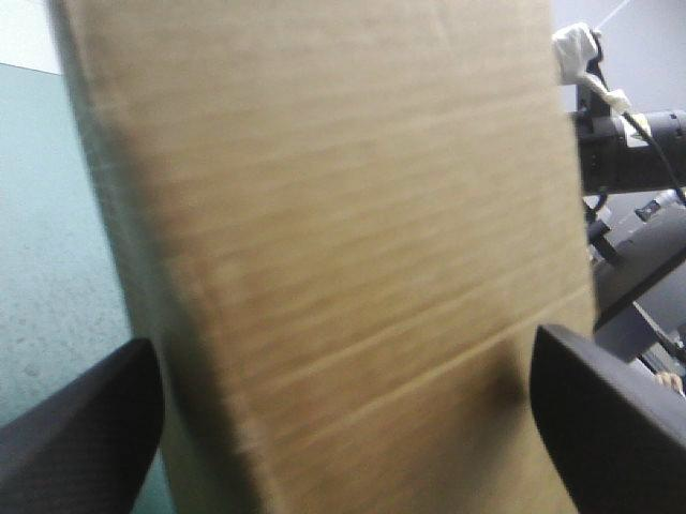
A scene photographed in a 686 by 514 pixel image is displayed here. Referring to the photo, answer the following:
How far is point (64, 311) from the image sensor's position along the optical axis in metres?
0.409

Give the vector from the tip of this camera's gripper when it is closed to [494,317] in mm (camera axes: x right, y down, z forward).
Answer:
(34, -11, 2)

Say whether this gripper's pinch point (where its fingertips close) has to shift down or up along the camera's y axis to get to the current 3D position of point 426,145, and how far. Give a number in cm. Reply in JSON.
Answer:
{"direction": "up", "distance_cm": 5.0}

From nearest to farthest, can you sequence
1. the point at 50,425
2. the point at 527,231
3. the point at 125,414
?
the point at 50,425, the point at 125,414, the point at 527,231

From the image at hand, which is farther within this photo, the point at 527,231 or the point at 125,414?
the point at 527,231

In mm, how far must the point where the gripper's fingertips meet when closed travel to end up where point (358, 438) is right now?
19

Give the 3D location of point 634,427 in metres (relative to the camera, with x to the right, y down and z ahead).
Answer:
(0.045, 0.030, 0.082)

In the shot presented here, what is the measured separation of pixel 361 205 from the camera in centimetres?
10.5

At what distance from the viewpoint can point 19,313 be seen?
1.251 ft

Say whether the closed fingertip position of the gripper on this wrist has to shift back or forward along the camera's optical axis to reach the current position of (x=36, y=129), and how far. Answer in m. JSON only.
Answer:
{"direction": "forward", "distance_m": 0.410}

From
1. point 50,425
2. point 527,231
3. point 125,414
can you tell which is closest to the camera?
point 50,425

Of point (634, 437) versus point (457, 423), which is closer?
point (634, 437)

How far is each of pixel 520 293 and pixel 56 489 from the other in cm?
10.0

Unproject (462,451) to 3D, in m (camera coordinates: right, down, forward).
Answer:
(0.027, 0.048, 0.116)

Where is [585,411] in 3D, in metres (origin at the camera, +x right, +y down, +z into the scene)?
(0.044, 0.033, 0.096)

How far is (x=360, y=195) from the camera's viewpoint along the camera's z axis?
0.105 m

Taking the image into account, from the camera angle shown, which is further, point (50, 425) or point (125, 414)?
point (125, 414)

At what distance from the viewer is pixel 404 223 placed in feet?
0.361

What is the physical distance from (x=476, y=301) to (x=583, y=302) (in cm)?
3.8

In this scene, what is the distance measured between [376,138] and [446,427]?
2.49 inches

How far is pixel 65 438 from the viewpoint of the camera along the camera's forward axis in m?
0.082

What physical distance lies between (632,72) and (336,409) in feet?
7.335

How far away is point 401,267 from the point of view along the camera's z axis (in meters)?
0.109

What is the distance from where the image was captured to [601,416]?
0.299 feet

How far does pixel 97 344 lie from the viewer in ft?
1.339

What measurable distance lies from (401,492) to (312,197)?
0.062 meters
